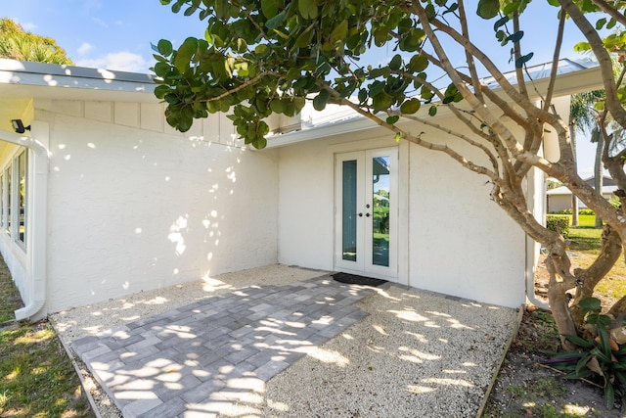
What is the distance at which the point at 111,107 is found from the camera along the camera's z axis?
4.93 metres

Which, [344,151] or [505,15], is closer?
[505,15]

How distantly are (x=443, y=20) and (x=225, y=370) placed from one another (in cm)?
411

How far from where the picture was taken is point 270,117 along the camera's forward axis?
26.4ft

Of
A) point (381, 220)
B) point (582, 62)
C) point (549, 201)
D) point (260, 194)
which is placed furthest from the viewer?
point (549, 201)

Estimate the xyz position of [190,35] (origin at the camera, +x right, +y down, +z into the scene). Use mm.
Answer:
(-814, -1148, 1908)

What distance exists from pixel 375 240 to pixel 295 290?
2035 millimetres

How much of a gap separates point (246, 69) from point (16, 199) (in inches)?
300

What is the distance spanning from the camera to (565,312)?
3.02 metres

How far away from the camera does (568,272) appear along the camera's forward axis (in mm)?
2914

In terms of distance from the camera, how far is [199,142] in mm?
6285

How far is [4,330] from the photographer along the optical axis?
12.9ft

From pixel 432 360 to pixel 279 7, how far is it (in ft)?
11.3

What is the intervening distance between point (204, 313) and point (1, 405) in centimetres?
211

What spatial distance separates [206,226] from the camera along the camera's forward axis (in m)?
6.41

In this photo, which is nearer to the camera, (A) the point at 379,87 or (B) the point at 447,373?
(A) the point at 379,87

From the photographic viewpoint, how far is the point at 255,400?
2.43 meters

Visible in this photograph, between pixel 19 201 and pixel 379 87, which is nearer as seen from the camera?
pixel 379 87

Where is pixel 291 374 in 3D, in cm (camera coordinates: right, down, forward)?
(-20, 161, 280)

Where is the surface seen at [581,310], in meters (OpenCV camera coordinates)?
(2.72, 1.03, 2.91)

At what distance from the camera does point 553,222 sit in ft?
33.8

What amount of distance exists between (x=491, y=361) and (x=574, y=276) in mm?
1212

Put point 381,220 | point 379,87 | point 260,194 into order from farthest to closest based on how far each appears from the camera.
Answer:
point 260,194
point 381,220
point 379,87
